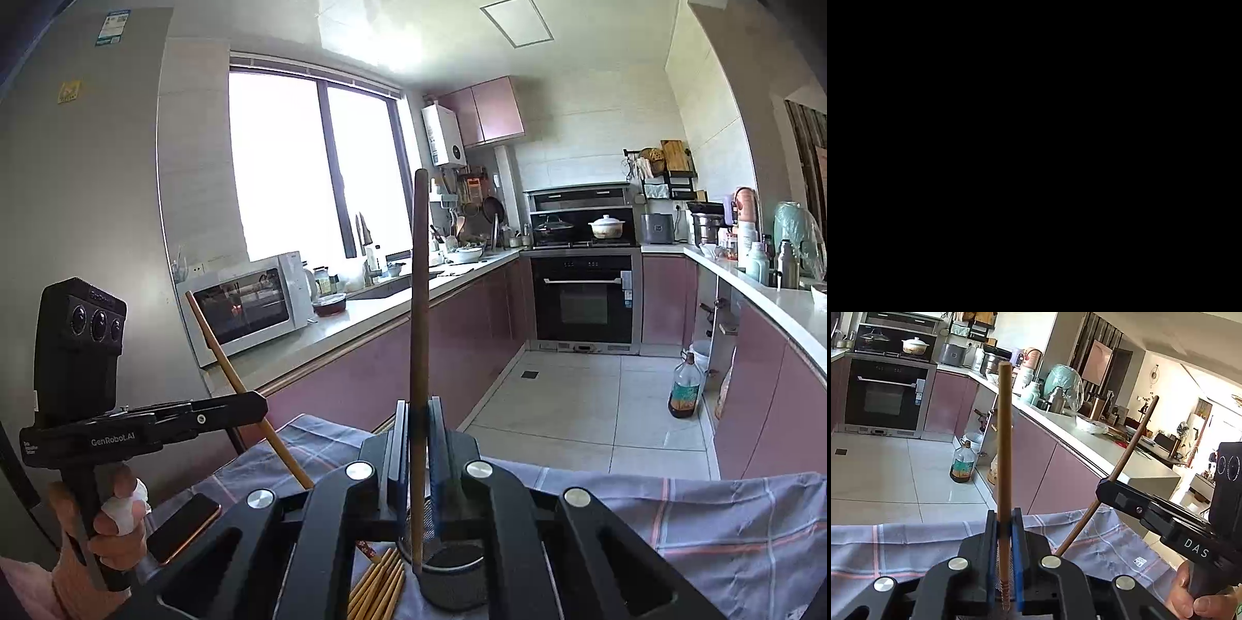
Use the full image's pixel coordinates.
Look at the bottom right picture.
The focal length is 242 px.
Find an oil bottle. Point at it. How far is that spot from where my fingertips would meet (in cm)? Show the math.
Where the fingertips would meet: at (1002, 517), depth ≈ 13.1 cm
Oil bottle: at (961, 461), depth ≈ 192.8 cm
Forward = object depth − fingertip depth = 192.8 − 13.1 = 179.7 cm
Right of the fingertips ≈ -32.5 cm
Down from the fingertips ≈ 2.2 cm
Total distance = √(forward² + right² + down²) = √(179.7² + (-32.5)² + 2.2²) = 182.6 cm
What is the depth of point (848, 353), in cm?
172.9
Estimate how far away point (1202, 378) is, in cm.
371.4
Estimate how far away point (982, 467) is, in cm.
204.1
